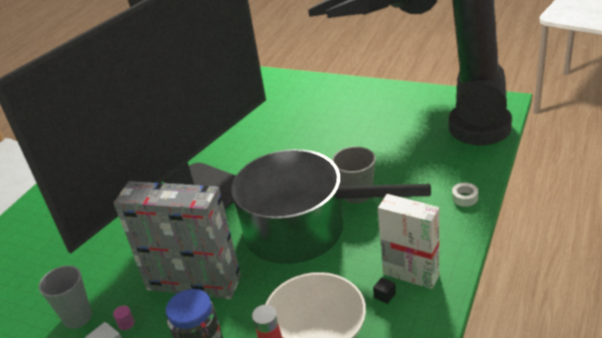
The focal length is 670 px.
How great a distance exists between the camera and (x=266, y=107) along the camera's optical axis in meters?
1.660

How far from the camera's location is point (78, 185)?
1.140 m

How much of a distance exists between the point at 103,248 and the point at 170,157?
0.224 metres

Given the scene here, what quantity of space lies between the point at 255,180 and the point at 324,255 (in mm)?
208

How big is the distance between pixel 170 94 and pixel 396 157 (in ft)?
1.634

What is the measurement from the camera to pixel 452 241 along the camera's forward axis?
1209 millimetres

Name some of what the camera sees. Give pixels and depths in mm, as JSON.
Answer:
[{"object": "pot", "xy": [295, 193], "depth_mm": 1362}, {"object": "cylinder", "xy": [124, 318], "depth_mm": 1123}]

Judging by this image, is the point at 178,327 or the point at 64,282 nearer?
the point at 178,327

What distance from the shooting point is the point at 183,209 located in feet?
3.451

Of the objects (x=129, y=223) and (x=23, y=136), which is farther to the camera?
(x=129, y=223)

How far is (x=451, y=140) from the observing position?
1.456 meters

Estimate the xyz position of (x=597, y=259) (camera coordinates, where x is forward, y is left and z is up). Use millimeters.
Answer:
(2268, -1005, -305)

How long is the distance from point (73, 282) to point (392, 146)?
71.5 cm

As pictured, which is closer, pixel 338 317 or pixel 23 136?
pixel 23 136

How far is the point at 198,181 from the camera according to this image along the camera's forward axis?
4.704 feet

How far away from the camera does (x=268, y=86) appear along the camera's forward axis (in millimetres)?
1743

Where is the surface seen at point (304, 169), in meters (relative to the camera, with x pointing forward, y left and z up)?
(1.320, -0.007, 0.000)

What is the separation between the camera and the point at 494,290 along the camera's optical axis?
7.266 feet
